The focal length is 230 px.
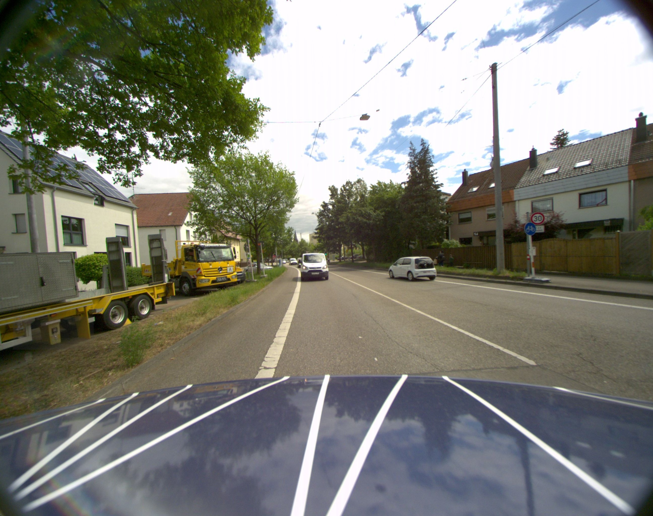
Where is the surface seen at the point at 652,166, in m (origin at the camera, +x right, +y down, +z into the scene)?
(20.79, -5.98, 14.67)

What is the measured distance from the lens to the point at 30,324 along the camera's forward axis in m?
4.29

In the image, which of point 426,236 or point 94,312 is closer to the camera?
point 94,312

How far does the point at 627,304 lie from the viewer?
687 cm

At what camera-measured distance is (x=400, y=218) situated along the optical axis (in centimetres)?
2853

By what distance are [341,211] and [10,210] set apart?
1373 inches

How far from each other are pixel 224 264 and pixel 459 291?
459 inches

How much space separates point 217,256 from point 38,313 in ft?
29.5

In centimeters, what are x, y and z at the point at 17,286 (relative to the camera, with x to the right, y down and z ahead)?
(-559, 46, 413)

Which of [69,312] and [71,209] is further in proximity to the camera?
[71,209]

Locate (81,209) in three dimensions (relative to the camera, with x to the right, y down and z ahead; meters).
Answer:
(-20.40, -4.23, 18.97)

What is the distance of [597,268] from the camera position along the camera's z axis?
33.9 ft

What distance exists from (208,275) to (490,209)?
2513 centimetres

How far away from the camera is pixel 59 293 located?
4824 mm

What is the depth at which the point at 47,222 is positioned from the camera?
16529mm

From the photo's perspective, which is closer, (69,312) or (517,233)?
(69,312)

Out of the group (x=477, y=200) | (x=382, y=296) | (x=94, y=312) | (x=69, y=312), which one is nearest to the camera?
(x=69, y=312)

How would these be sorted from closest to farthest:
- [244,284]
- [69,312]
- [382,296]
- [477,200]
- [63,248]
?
1. [69,312]
2. [382,296]
3. [244,284]
4. [63,248]
5. [477,200]

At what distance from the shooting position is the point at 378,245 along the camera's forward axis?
3556cm

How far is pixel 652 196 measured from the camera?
1487cm

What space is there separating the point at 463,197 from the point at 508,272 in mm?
15570

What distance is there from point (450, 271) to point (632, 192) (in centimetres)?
1337

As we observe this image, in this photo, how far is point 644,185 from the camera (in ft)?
49.4
